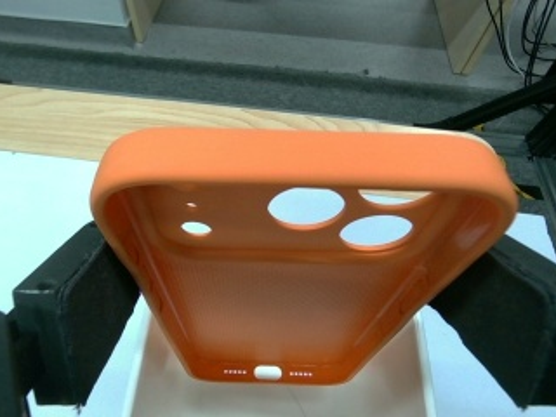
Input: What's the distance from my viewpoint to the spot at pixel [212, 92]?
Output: Somewhere near 128.3 centimetres.
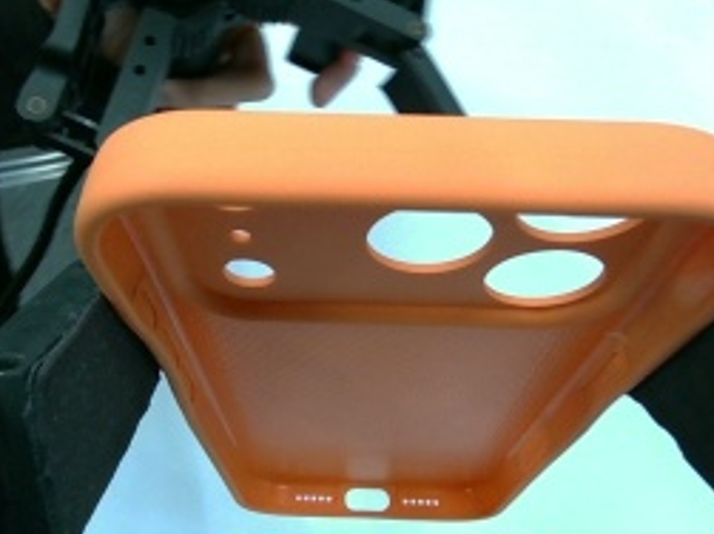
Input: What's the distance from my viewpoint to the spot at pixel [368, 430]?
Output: Somewhere near 13.9 centimetres.
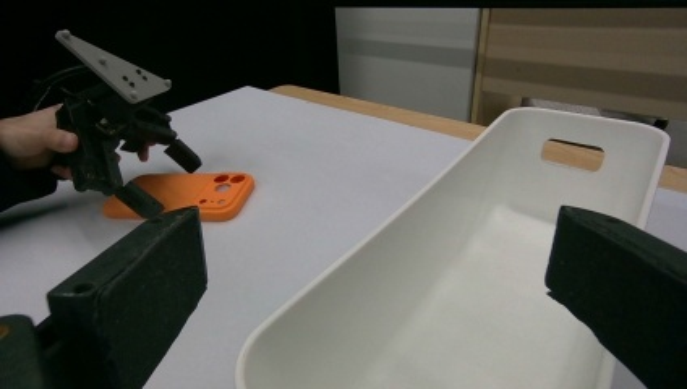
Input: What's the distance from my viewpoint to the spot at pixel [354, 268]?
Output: Somewhere near 15.8 centimetres.
